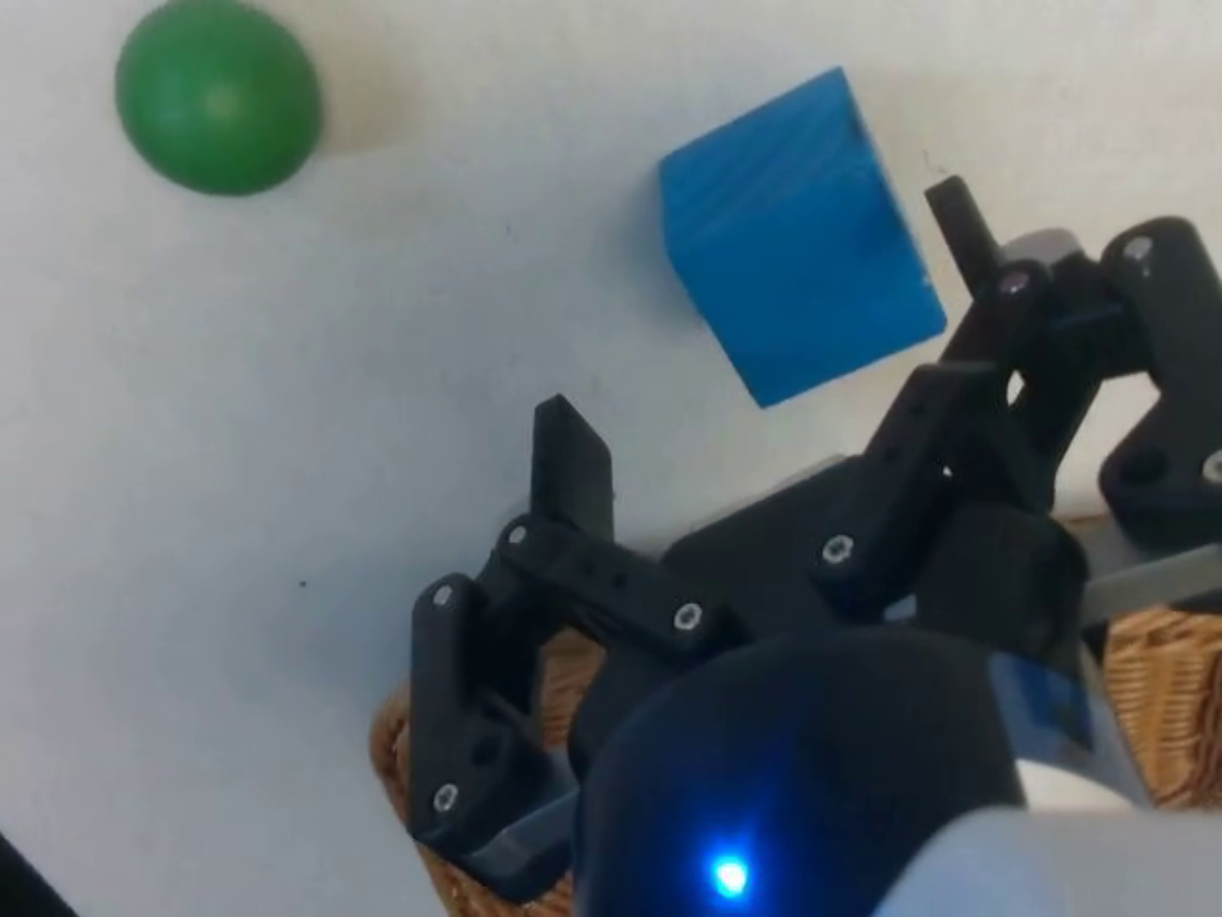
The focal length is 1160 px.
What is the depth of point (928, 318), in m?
0.261
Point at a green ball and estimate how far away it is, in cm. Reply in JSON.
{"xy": [218, 96], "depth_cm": 24.6}
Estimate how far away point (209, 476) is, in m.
0.365
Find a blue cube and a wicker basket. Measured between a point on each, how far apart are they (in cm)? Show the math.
Blue cube: at (791, 247), depth ≈ 25.2 cm
Wicker basket: at (1165, 673), depth ≈ 39.8 cm
Offset in the image plane ≈ 18.9 cm
Depth offset = 39.8 - 25.2 = 14.6 cm
Total distance = √(offset in the image plane² + depth offset²) = √(18.9² + 14.6²) = 23.9 cm
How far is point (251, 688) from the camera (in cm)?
43.2
